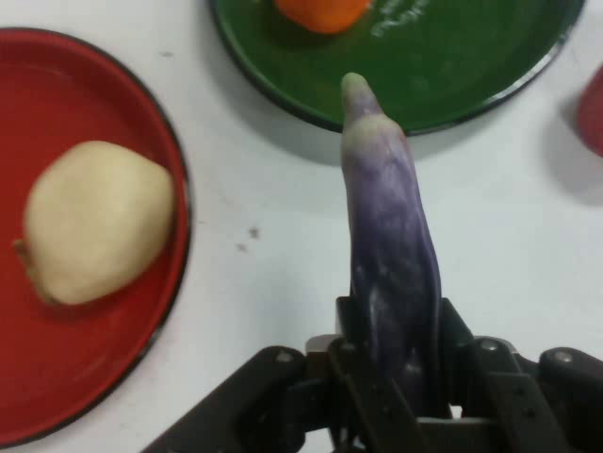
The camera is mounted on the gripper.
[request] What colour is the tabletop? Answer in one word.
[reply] White
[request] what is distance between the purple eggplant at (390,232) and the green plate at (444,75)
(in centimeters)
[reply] Around 21.5 centimeters
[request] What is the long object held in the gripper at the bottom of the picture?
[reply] It is an eggplant.
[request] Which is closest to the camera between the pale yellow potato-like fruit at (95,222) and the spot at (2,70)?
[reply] The pale yellow potato-like fruit at (95,222)
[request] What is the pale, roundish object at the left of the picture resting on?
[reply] It is resting on a red plate.
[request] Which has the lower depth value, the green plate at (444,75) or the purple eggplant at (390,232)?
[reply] The purple eggplant
